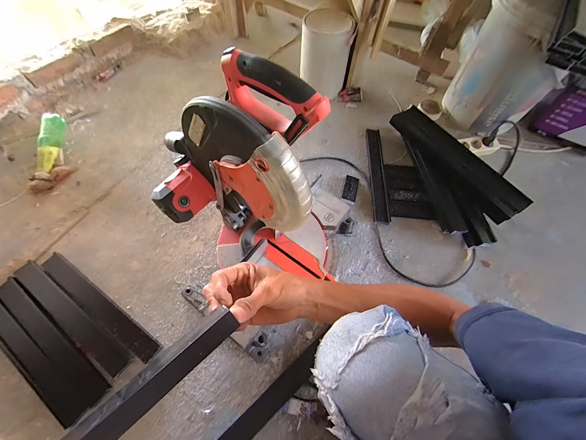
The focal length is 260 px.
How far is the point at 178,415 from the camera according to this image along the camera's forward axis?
0.541 meters

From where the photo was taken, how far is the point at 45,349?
1.898 feet

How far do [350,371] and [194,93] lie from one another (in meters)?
1.044

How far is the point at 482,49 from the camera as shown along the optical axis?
79.9 centimetres

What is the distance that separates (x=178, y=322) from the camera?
624 mm

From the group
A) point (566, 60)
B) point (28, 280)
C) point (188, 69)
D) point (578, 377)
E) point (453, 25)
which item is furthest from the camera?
point (188, 69)

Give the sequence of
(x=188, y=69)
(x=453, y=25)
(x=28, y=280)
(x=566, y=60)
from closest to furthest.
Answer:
(x=566, y=60)
(x=28, y=280)
(x=453, y=25)
(x=188, y=69)

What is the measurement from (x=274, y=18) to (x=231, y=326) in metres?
1.450

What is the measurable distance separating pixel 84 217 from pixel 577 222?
139.7 cm

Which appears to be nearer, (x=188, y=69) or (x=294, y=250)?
(x=294, y=250)

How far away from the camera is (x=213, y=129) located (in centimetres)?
39.1

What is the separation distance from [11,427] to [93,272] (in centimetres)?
32.1

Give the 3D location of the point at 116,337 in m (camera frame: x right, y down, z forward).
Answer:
(-0.401, 0.268, 0.598)

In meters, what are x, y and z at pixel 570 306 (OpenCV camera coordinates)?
(0.720, 0.224, 0.680)

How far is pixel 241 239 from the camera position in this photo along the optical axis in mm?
639

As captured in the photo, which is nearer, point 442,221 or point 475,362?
point 475,362

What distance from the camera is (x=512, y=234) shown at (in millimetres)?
756

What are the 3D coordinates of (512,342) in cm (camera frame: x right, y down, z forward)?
(23.0, 12.9, 27.5)

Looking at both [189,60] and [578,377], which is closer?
[578,377]

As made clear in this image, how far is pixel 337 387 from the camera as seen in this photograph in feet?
0.769

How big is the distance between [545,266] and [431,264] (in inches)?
12.70

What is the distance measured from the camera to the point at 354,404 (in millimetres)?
225

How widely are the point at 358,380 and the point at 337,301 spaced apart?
13.8 cm
